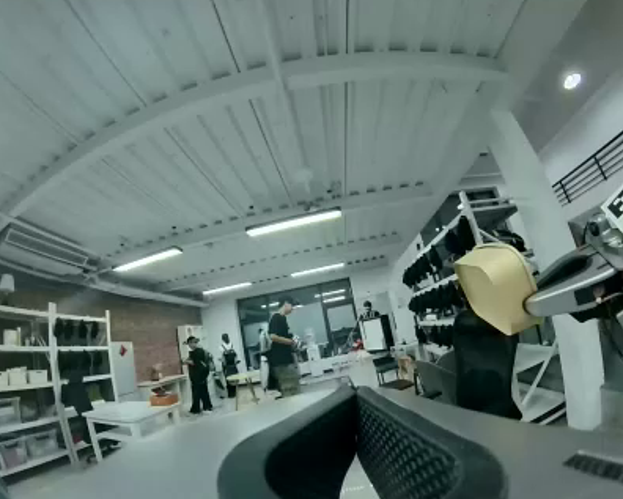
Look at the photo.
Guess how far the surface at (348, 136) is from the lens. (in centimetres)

241.0 centimetres

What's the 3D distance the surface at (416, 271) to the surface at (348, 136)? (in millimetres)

2056 millimetres

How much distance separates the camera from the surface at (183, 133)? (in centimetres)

203.9 centimetres

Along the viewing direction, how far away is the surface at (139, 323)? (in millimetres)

4879 millimetres

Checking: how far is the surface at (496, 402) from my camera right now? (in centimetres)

106.8 centimetres

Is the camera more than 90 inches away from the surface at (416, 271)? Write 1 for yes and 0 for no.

1

